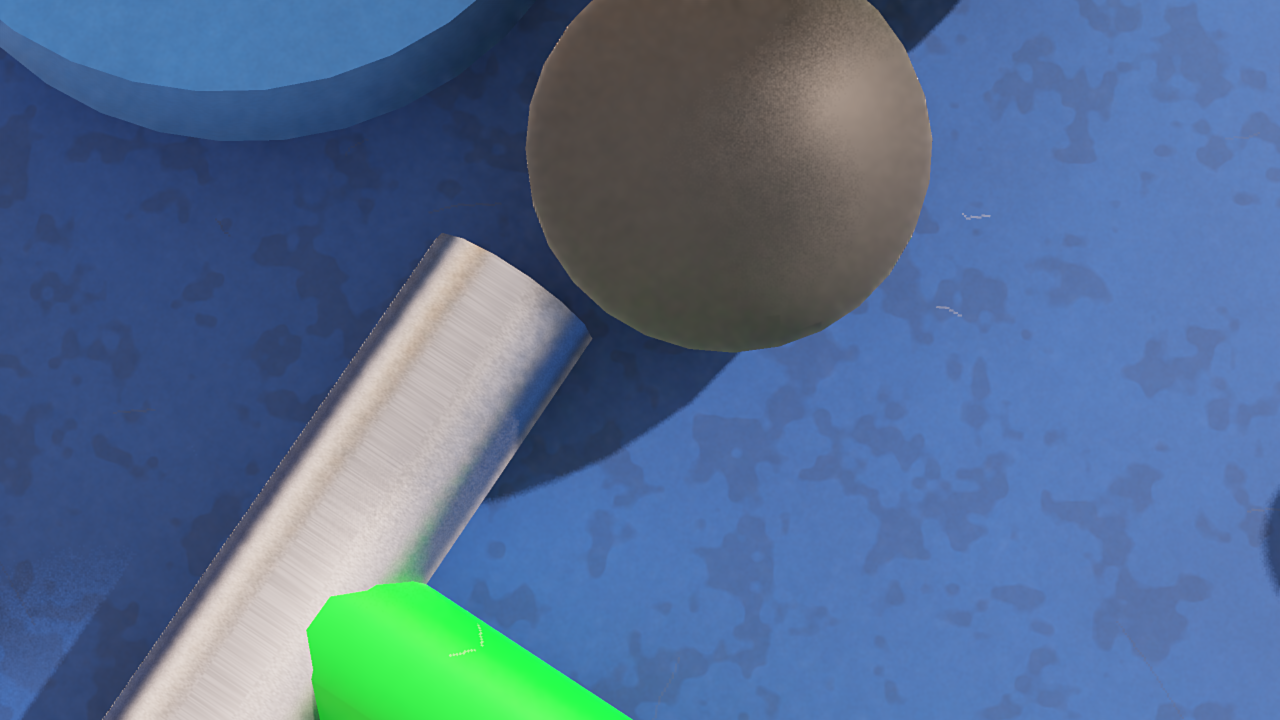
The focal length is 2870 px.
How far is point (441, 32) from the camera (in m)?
0.413
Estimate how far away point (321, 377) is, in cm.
42.3
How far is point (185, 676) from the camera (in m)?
0.388
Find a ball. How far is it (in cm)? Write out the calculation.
Location: (728, 163)
Edge pixels: (529, 176), (929, 176)
Size in pixels = 929 - 529 = 400 px
Actual size ≈ 5.5 cm
Depth = focal length * actual size / size in pixels = 2870 * 5.5 / 400 = 39.5 cm
